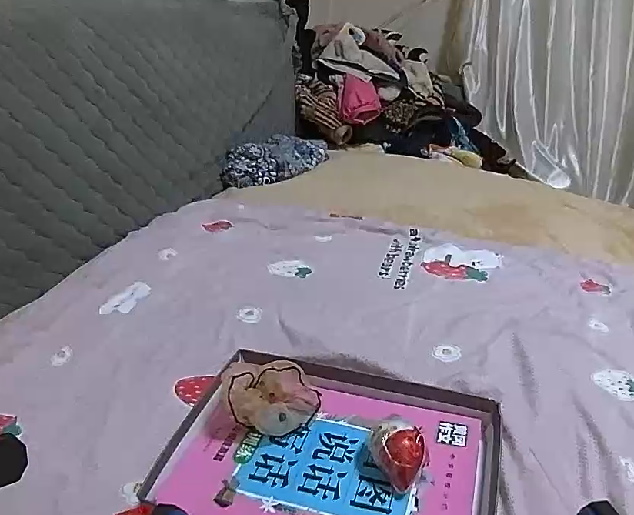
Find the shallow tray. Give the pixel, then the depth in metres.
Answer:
[486,495], 0.369 metres

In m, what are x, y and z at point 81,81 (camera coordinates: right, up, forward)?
(-0.493, 0.392, 0.860)

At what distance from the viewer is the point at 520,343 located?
579mm

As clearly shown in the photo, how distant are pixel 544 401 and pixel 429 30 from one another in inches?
96.31

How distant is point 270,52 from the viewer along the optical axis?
1.59 m

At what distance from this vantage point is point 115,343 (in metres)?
0.59

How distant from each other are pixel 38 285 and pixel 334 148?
1236 mm

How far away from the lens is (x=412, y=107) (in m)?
1.87

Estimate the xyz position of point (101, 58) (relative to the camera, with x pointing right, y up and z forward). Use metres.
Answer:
(-0.478, 0.459, 0.903)

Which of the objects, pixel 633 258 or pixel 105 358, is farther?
pixel 633 258

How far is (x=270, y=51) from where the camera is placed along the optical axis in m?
1.59

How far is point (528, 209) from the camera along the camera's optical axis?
121.0cm

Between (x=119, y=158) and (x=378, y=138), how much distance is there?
112.4 centimetres

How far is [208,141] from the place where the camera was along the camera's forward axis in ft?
4.23

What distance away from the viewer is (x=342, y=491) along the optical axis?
1.279ft

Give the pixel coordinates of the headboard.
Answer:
[5, 126]

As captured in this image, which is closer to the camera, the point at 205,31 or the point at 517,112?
the point at 205,31

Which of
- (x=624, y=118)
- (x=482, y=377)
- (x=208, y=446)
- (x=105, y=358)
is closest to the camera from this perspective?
(x=208, y=446)

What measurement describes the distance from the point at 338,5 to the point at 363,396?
2599 millimetres
